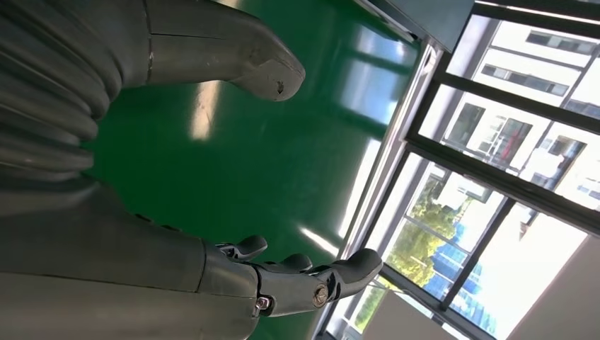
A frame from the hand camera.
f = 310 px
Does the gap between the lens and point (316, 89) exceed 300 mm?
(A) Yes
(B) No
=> (A) Yes
